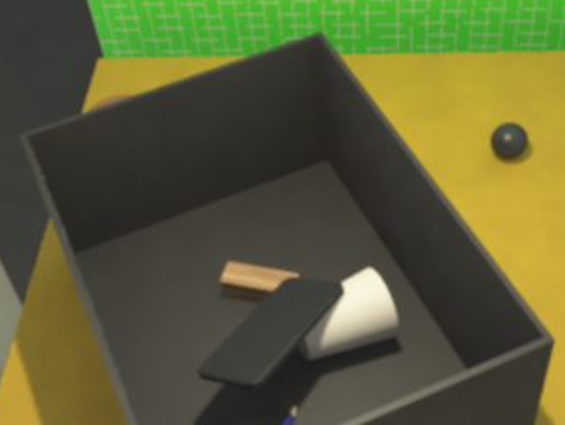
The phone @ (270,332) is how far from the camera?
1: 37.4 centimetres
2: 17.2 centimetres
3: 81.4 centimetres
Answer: 3
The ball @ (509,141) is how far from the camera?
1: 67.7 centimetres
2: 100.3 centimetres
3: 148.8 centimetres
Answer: 2
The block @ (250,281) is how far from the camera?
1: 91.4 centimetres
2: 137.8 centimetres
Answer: 1
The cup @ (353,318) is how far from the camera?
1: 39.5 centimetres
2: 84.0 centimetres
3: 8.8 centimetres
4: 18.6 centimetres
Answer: 2
